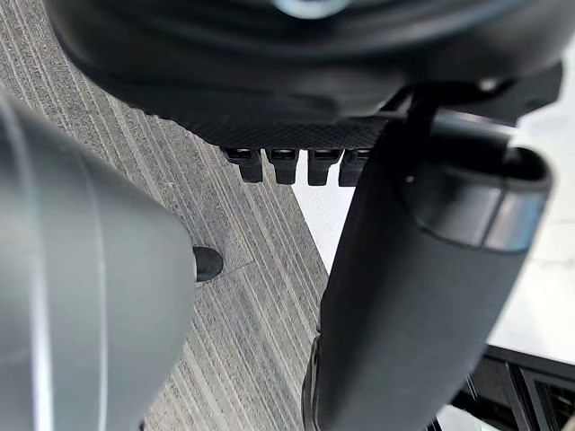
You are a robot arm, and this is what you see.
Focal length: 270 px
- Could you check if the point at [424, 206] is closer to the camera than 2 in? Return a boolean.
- True
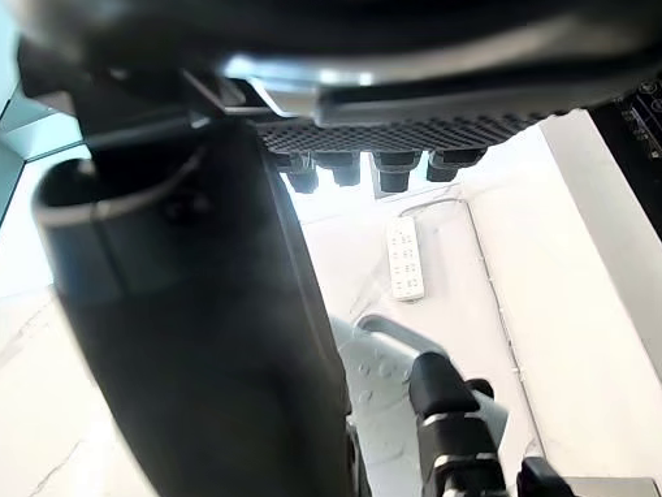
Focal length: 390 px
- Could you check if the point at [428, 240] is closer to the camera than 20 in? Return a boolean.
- False
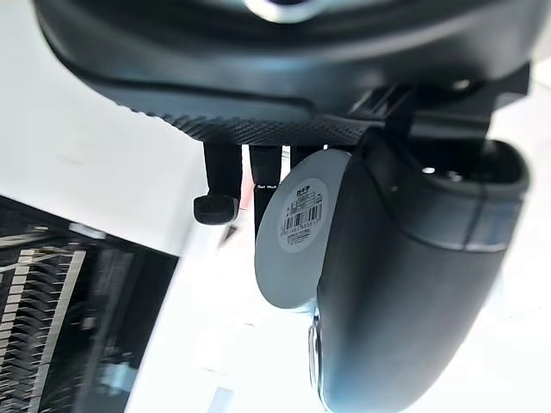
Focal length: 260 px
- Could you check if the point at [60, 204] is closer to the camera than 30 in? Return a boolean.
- True
